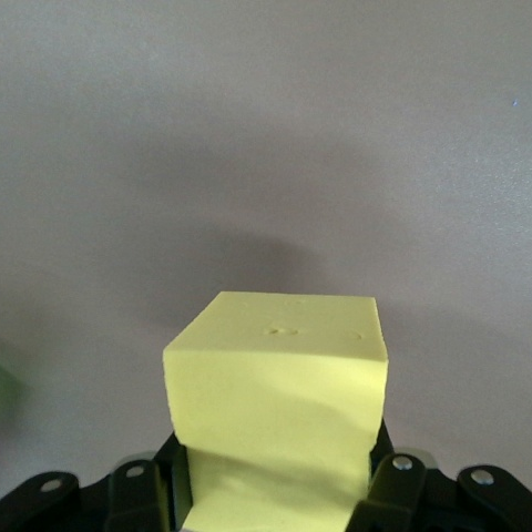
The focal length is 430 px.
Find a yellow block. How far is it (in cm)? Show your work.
Location: (276, 376)
Edges: (171, 412), (381, 412)
Span in pixels = 381 − 171 = 210 px
True span ≈ 6.0 cm
Depth = focal length × true span / span in pixels = 430 × 6.0 / 210 = 12.3 cm
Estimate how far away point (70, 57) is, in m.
0.247
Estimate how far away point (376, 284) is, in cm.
25.4
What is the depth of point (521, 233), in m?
0.238
